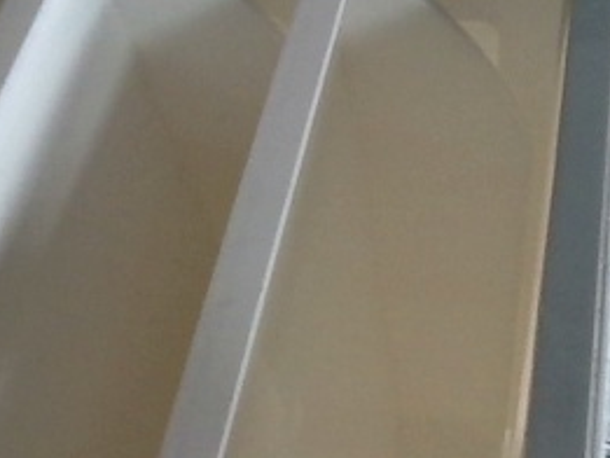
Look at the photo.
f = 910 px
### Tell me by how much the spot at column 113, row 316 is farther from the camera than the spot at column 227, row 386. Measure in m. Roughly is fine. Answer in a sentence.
The gap is 0.08 m.

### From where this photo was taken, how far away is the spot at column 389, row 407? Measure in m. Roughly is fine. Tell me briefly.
Close to 0.25 m.

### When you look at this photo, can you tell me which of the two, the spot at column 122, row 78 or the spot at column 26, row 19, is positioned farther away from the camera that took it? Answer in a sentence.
The spot at column 122, row 78 is the more distant one.

